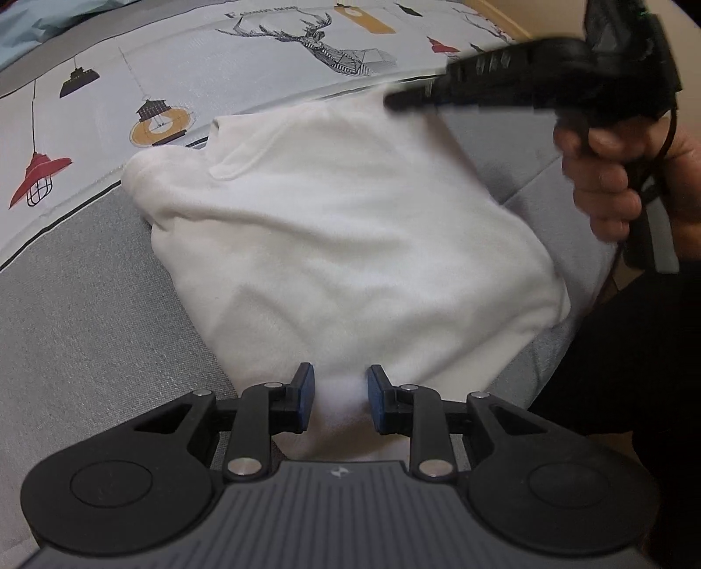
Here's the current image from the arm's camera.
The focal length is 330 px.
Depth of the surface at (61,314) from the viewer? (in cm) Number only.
16.6
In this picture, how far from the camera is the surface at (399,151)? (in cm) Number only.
19.1
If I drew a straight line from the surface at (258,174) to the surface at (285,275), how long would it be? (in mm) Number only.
69
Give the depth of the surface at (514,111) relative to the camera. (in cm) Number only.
40.8
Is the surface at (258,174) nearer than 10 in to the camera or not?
yes
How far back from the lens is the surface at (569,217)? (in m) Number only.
0.343
